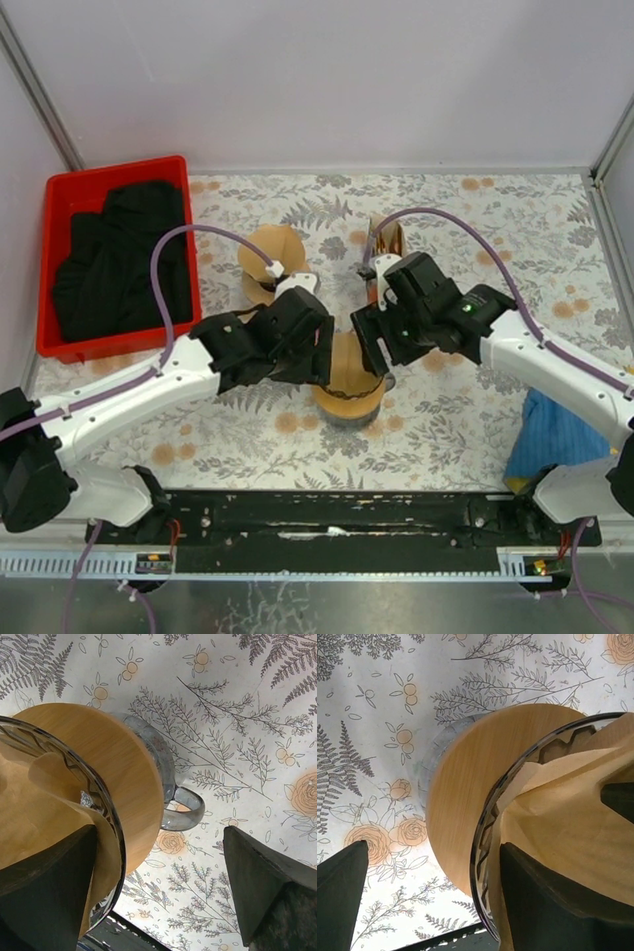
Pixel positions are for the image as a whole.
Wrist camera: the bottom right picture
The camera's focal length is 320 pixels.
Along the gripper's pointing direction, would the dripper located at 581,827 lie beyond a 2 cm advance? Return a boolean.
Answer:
false
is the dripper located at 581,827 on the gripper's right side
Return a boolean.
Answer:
true
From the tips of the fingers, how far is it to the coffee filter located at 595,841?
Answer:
About 7.9 cm straight-line.
